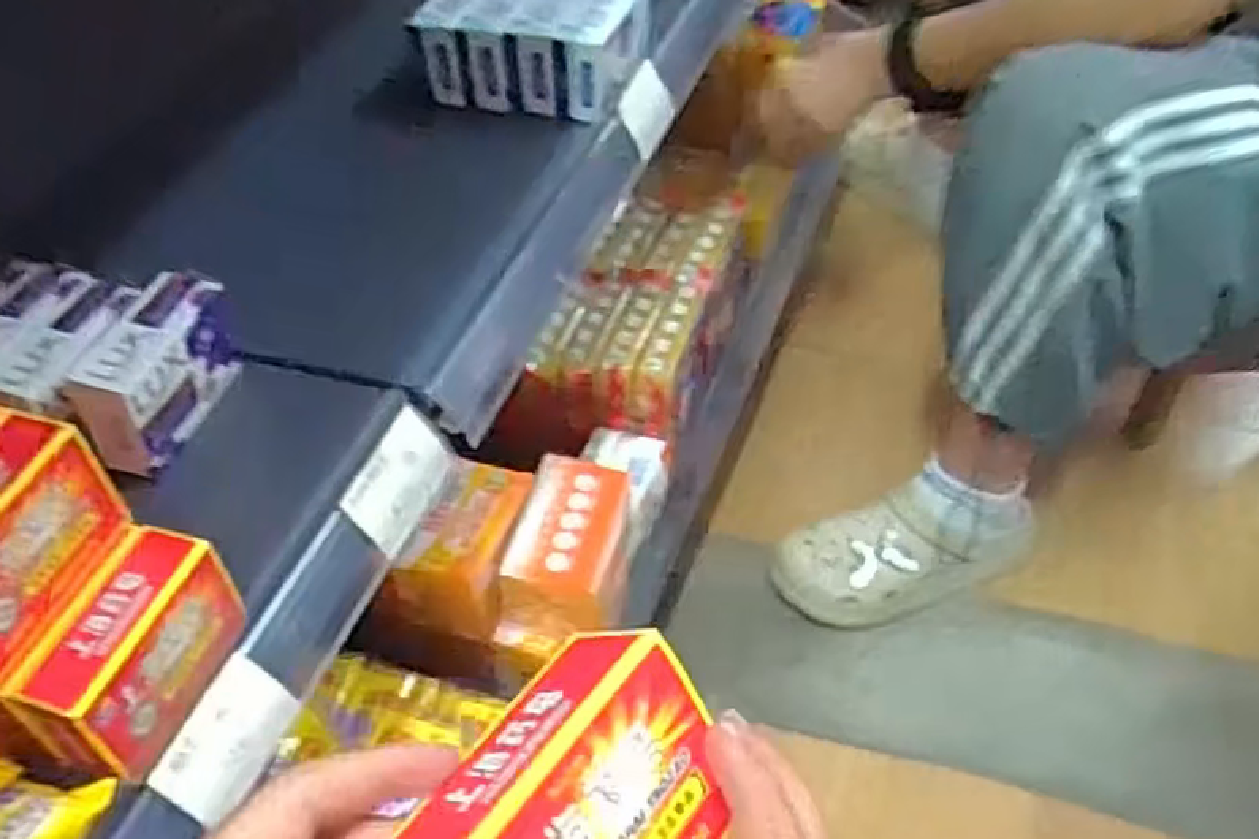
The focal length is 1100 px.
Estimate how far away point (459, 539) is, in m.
0.776
